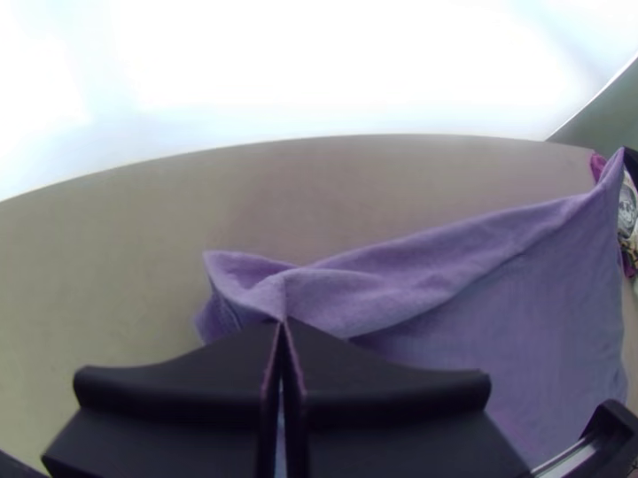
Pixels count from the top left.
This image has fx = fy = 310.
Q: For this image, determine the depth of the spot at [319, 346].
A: 6.9 cm
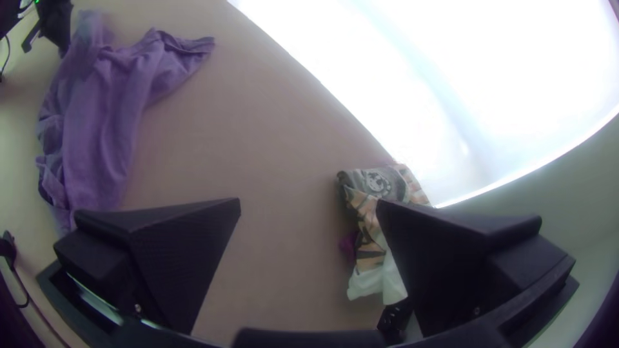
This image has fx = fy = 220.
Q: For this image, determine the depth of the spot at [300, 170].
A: 39.0 cm
